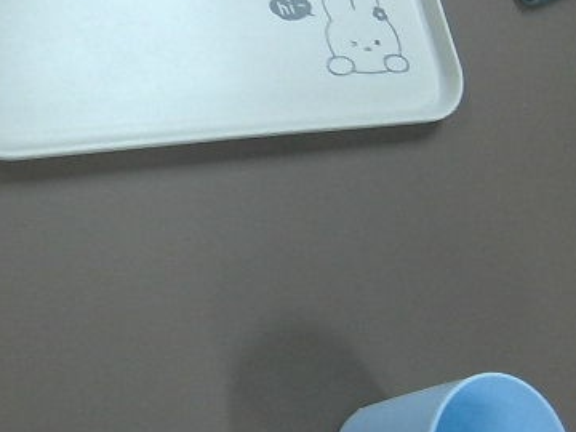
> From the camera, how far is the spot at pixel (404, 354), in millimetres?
398 millimetres
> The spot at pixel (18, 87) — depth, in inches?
12.9 inches
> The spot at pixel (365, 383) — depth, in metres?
0.382 metres
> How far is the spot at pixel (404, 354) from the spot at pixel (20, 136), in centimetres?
22.2 centimetres
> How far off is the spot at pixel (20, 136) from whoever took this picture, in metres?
0.323 metres
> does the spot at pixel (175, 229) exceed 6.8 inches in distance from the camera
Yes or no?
yes
